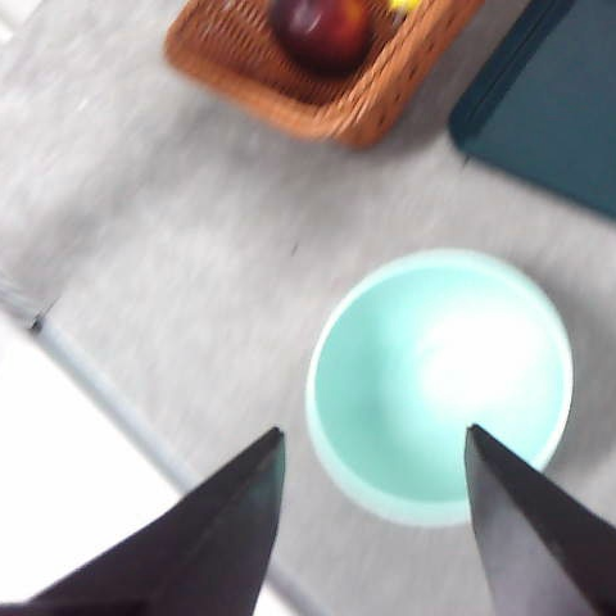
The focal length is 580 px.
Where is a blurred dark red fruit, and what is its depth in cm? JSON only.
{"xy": [325, 28], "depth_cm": 35.9}
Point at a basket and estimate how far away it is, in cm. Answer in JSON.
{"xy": [338, 104], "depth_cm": 32.1}
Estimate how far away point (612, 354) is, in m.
0.280
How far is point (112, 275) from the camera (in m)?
0.430
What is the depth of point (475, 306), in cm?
29.5
